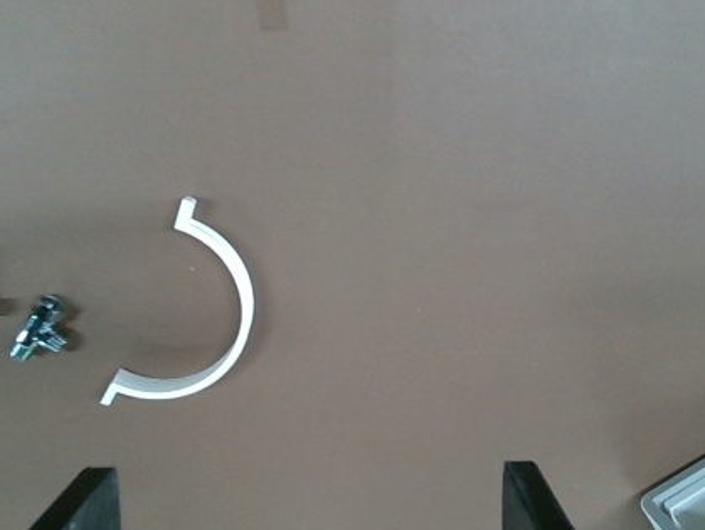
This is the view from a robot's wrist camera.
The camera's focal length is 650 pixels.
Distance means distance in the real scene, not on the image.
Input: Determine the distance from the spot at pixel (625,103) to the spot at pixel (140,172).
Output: 41.4 centimeters
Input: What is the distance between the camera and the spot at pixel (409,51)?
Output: 52.8 centimeters
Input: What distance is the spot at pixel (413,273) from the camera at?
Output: 57.5 centimeters
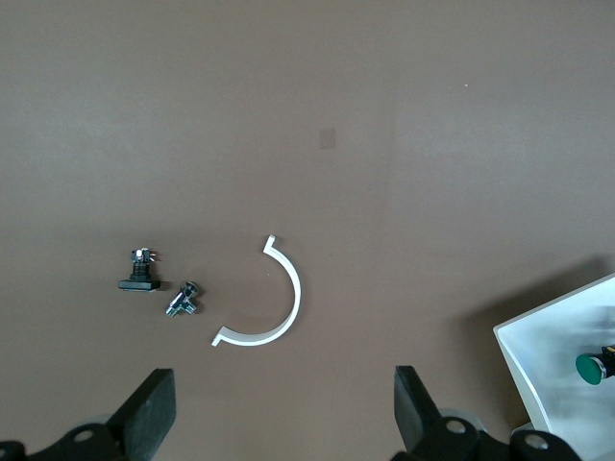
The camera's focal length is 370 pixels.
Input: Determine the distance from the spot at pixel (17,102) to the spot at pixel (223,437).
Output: 61.3 centimeters
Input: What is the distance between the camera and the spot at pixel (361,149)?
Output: 55.0 centimeters
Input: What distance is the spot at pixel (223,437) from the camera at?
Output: 62.3 centimeters
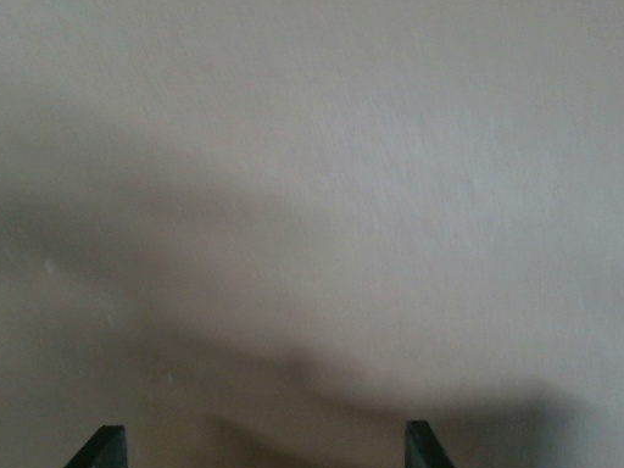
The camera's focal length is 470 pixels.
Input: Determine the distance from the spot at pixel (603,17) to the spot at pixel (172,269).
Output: 19.3 centimeters
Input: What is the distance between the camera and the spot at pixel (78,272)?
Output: 17.9 centimeters
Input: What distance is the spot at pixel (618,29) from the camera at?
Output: 18.9 centimeters
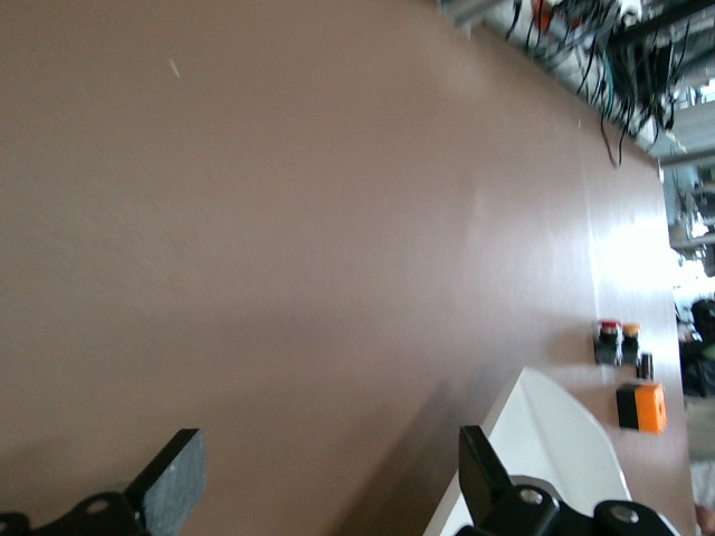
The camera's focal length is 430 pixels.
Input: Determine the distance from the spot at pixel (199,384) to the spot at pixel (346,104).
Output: 24.6 centimeters
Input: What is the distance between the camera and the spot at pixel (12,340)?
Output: 19.4 centimeters
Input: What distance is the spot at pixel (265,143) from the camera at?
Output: 29.9 centimeters
